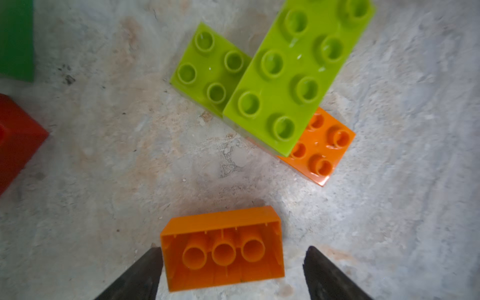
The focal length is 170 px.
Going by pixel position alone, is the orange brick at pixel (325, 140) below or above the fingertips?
The orange brick at pixel (325, 140) appears above the fingertips in the image.
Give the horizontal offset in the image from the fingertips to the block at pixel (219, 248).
From here, 0.8 centimeters to the left.
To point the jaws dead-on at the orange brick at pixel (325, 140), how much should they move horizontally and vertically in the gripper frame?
Move 5.5 centimeters to the right and 5.2 centimeters up.
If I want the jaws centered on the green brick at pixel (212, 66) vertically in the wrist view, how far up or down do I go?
Move 8.8 centimeters up.
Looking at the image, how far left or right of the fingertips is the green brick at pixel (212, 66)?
1.1 centimeters to the left, roughly.
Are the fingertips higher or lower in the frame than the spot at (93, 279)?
In the frame, the fingertips appear higher than the spot at (93, 279).
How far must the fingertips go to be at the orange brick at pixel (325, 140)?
That's about 8.1 centimeters.
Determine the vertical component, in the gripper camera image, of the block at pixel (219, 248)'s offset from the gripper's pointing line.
Around 0.6 centimeters up, I think.
